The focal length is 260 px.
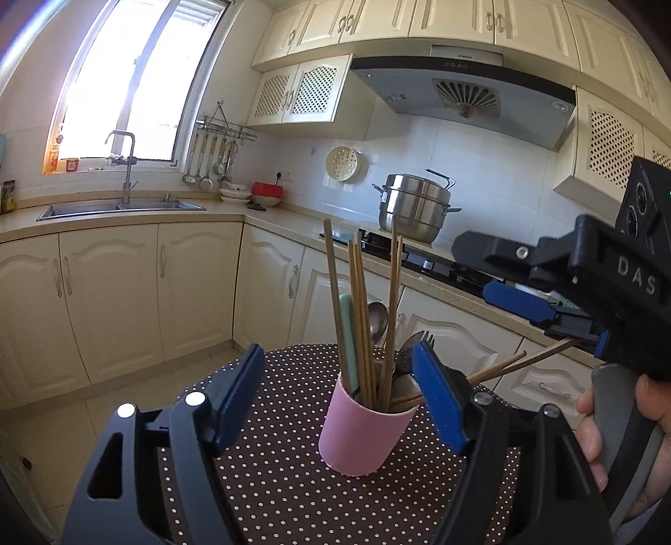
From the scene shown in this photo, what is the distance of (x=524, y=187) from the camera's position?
923 millimetres

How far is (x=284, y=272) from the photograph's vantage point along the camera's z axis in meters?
1.043

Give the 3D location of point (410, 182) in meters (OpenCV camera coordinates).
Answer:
(0.274, -0.374, 0.902)

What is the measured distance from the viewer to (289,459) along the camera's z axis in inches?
8.72

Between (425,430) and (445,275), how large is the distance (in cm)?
64.9

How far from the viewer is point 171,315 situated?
38.00 inches

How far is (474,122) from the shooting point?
969 millimetres

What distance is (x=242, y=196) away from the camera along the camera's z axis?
1462mm

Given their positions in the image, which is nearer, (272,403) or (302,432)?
(302,432)

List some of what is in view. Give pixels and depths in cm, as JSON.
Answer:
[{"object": "pink cup", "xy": [365, 432], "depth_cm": 19.3}, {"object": "dotted table", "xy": [269, 482], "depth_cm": 18.7}]

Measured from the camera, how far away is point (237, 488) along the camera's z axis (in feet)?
0.559

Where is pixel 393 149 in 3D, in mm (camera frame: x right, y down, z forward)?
(303, -719, 1268)

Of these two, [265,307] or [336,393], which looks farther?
[265,307]

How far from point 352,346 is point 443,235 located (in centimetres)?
113.8

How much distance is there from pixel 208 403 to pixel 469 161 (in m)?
1.359

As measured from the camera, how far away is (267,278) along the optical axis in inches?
43.57

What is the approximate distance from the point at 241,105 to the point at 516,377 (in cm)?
201.0

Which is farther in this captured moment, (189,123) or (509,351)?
(189,123)
